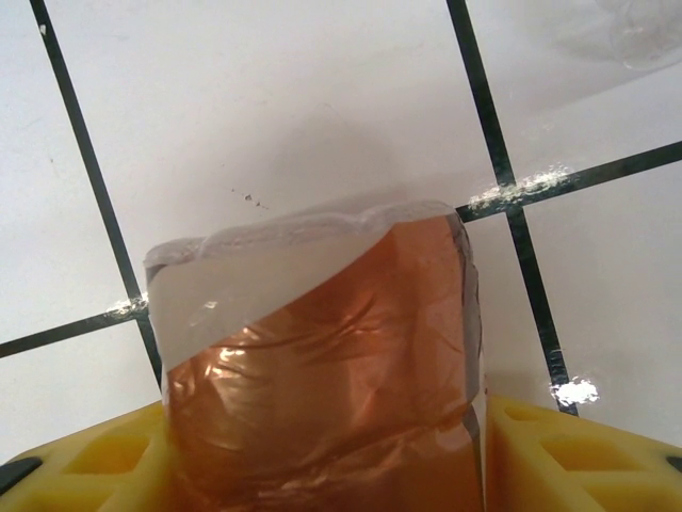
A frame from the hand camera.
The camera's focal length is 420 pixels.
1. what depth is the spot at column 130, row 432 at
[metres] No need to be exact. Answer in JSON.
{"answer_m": 0.07}
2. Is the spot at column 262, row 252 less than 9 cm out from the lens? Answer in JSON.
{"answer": true}
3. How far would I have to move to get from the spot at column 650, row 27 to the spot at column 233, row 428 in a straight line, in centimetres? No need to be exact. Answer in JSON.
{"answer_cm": 11}
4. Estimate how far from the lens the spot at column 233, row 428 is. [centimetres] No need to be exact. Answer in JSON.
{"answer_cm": 6}
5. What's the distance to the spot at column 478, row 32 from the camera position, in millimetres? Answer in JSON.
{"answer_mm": 94}
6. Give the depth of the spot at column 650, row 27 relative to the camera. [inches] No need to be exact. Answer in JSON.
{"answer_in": 3}
